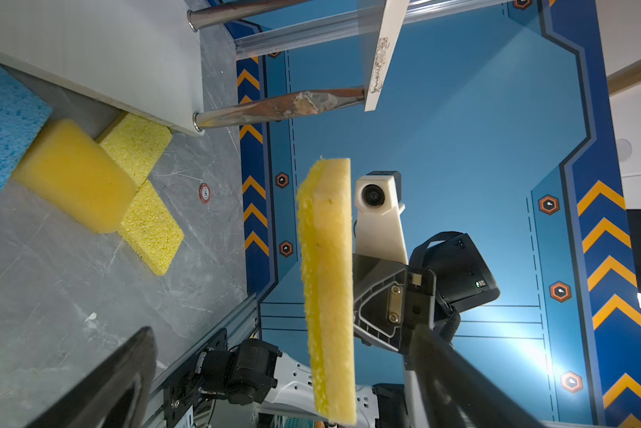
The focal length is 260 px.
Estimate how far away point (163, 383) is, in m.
0.412
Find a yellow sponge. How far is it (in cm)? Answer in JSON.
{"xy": [64, 168], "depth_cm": 26.3}
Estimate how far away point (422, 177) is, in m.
0.718
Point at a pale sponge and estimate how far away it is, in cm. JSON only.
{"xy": [324, 193], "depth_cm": 10.2}
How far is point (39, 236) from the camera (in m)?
0.260
